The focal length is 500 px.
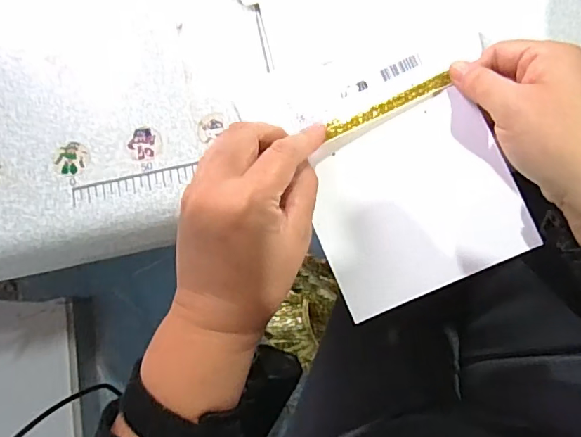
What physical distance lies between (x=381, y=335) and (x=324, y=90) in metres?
0.238

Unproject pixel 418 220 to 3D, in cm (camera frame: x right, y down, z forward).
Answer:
(8.5, 0.1, 32.0)

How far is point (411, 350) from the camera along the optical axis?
0.459 m

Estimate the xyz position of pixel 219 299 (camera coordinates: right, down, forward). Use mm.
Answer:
(-37, 43, 280)

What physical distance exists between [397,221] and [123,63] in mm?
222

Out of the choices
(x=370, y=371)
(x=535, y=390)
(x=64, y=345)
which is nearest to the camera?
(x=535, y=390)

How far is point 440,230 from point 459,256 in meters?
0.020

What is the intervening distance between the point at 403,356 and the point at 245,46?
11.88 inches

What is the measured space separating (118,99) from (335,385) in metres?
0.304

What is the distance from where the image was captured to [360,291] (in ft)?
1.067

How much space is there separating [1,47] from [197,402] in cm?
28.4

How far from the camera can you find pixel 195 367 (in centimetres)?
28.1

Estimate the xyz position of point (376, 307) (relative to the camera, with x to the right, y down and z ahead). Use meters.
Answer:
(0.057, 0.057, 0.323)

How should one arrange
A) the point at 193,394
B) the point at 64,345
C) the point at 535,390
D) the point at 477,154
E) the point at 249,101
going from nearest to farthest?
the point at 193,394
the point at 477,154
the point at 249,101
the point at 535,390
the point at 64,345

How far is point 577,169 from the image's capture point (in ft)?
0.789

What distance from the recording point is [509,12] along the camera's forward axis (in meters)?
0.346

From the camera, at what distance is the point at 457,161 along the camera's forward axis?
1.025 ft

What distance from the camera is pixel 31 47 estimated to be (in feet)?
1.200

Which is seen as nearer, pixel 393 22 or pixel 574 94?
pixel 574 94

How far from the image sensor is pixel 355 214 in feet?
1.073

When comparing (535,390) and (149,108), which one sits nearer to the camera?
(149,108)

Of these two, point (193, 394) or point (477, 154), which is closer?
point (193, 394)

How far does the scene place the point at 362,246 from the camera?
0.326 meters
